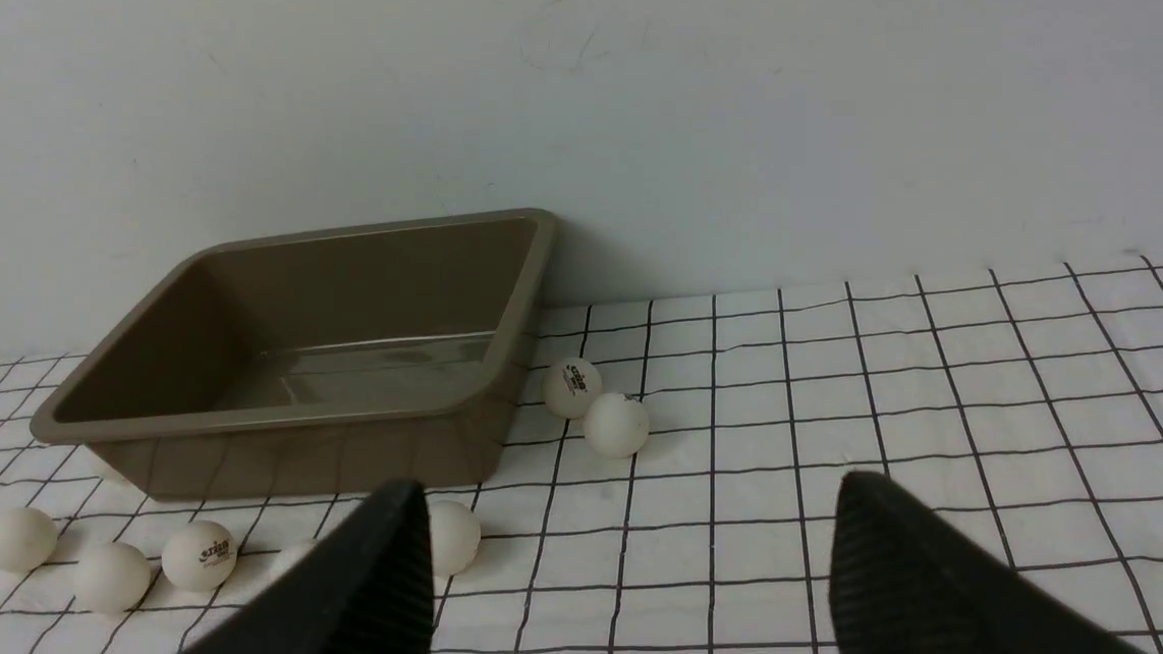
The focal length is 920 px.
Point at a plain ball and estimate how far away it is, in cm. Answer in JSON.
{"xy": [114, 574], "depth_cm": 52.9}
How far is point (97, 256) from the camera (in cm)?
77.4
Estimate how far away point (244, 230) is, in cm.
73.1
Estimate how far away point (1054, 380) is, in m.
0.528
